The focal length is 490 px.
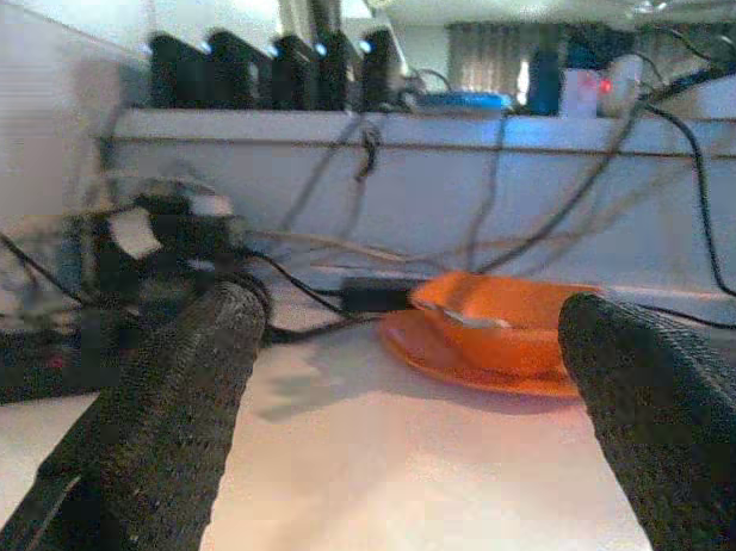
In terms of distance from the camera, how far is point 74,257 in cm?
59.1

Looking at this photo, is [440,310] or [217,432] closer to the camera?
[217,432]

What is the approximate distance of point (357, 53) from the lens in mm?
643

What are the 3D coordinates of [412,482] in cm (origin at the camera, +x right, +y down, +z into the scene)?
(2.5, 12.0, 28.0)

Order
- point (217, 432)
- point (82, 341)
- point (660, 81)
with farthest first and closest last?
point (660, 81), point (82, 341), point (217, 432)

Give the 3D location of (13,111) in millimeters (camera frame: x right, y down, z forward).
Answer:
(-404, -187, 544)

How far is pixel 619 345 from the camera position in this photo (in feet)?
0.26

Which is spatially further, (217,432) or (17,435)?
(17,435)

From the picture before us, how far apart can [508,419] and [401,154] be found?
35.3cm

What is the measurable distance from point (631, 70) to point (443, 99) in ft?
0.71

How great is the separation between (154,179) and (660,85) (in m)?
0.63

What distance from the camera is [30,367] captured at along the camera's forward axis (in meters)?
0.36

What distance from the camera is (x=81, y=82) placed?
0.62 meters

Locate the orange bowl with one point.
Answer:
[511,324]

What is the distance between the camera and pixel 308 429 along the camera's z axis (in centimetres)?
33.1

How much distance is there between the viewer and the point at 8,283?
531mm

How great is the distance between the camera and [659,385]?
0.07 meters

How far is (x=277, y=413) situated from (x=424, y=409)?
109 mm
